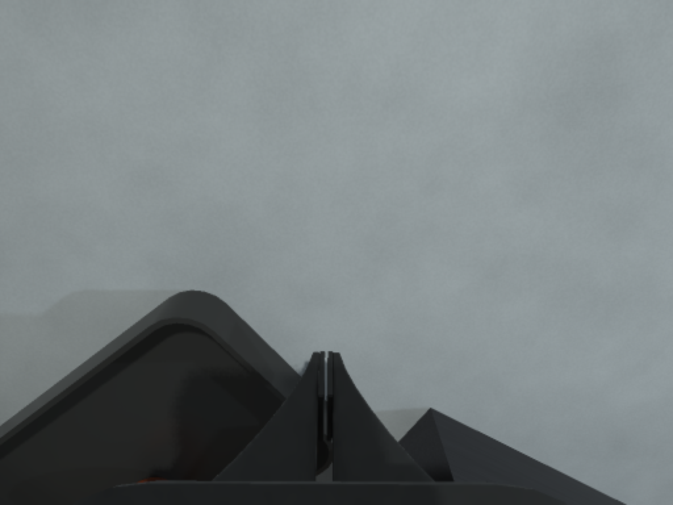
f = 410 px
* **the tray located at column 150, row 408 z distance from camera:** 6.1 inches.
* **the surface at column 59, row 295 z-depth:** 5.4 inches.
* **depth at the surface at column 161, row 138:** 4.6 inches.
* **the surface at column 642, row 493 depth value:** 7.4 inches.
